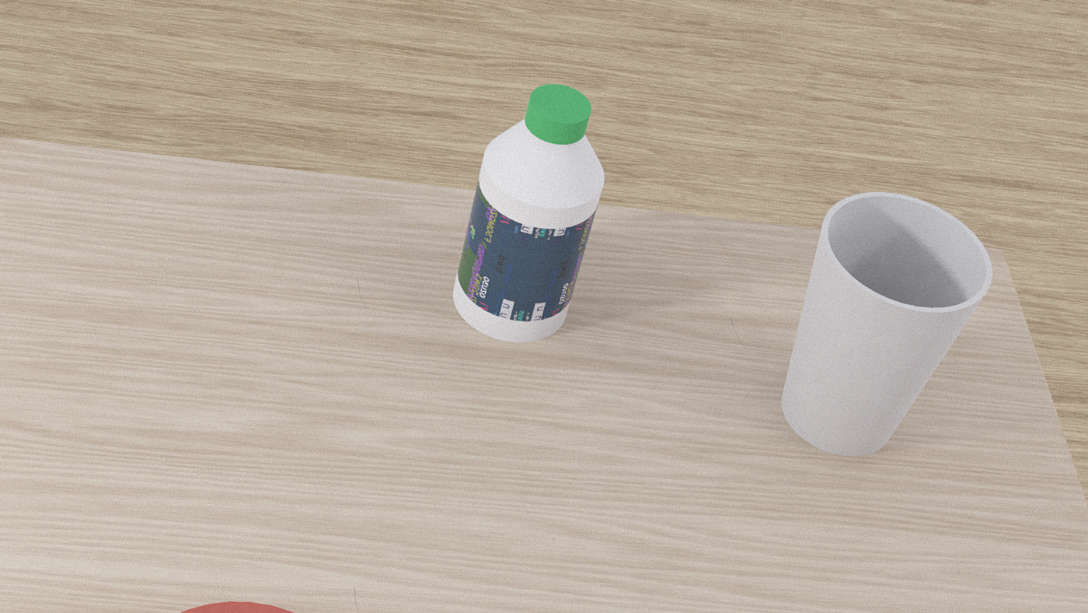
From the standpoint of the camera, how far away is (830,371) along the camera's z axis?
3.158 feet

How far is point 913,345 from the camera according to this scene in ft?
3.064

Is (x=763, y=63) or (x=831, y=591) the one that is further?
(x=763, y=63)

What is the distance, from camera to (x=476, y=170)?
2578 millimetres

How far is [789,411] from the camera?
39.57 inches

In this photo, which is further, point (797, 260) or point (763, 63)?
point (763, 63)

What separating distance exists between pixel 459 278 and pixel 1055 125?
2.076 metres

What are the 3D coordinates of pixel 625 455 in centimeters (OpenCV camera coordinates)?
(4.0, 7.3, 97.1)

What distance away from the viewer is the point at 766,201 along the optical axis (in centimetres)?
265.0

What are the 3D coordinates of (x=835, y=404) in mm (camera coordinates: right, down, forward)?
(143, 48, 974)

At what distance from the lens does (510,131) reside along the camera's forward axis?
96.3 cm

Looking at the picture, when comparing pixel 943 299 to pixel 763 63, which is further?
pixel 763 63

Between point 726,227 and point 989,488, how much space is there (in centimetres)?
21.3

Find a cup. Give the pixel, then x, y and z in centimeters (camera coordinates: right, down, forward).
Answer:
[870, 333], at (15.3, 1.3, 93.2)

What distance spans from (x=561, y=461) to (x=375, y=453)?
0.296ft

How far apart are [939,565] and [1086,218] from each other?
190.8cm

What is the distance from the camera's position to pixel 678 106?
9.077ft

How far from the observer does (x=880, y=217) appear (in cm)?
98.0
